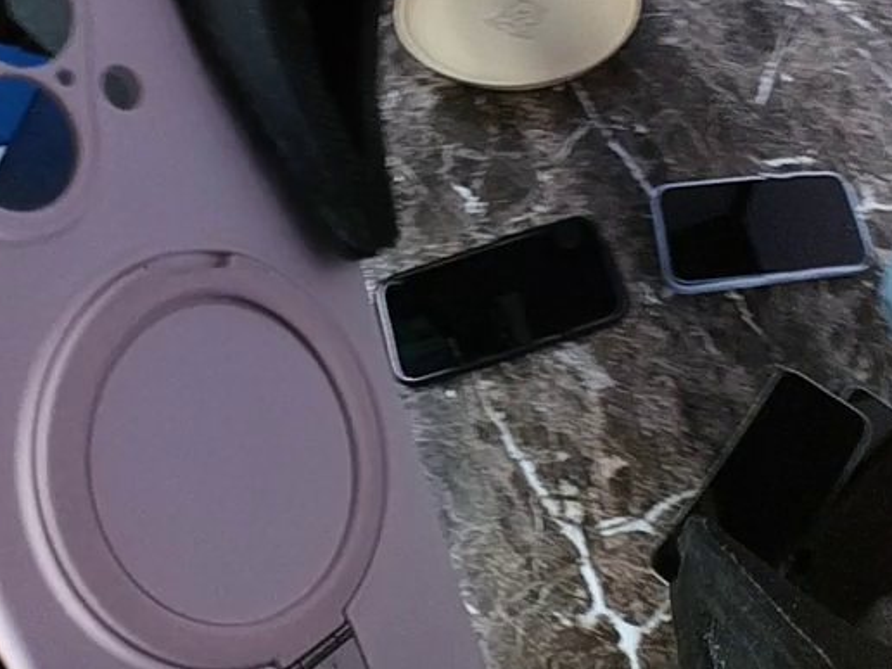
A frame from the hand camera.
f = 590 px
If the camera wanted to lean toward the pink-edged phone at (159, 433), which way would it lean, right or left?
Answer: Left
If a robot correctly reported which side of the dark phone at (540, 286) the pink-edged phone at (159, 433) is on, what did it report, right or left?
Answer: Left
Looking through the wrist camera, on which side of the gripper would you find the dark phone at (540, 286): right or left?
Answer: Right
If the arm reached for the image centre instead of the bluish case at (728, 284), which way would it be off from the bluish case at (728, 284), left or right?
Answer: Left
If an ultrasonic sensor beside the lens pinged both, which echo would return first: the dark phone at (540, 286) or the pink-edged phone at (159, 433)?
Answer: The pink-edged phone
